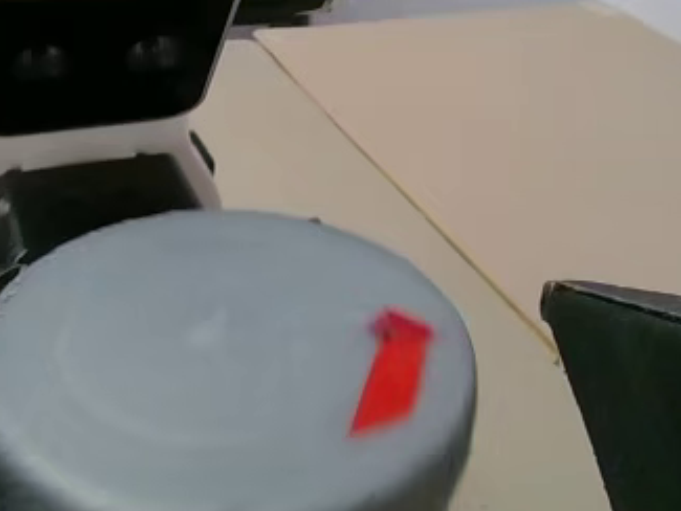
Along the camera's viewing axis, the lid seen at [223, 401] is three inches out.
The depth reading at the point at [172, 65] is five inches.
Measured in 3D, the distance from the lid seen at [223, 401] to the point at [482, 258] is sixteen inches.
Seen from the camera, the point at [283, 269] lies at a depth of four inches.
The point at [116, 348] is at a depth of three inches.
